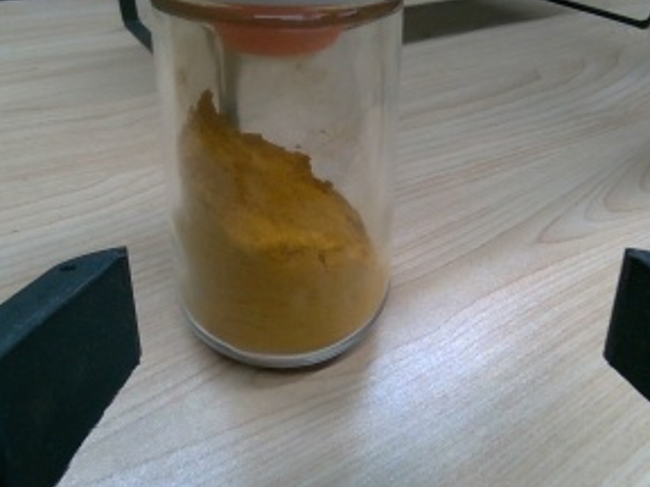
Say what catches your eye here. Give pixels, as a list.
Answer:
- orange powder jar [280, 179]

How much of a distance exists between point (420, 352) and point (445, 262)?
0.136ft

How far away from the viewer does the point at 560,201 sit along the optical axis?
203 millimetres

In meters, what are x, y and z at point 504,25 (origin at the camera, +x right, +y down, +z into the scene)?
(0.138, -0.168, 0.375)

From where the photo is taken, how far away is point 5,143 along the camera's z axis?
0.214 m

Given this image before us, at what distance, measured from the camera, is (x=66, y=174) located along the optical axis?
0.199m

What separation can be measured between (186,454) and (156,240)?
0.079m

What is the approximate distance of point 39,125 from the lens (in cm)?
22.7

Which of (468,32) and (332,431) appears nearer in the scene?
(332,431)

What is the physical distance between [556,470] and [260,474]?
0.236ft

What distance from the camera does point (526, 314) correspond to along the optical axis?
156mm

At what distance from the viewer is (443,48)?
1.088 ft

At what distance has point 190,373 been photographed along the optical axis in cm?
13.6

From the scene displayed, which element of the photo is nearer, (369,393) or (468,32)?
(369,393)

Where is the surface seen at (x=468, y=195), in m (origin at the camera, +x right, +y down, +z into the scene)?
(0.059, -0.020, 0.203)

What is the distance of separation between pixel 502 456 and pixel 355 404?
1.51 inches

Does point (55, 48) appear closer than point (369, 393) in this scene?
No

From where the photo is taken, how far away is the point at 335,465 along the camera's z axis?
0.119 metres
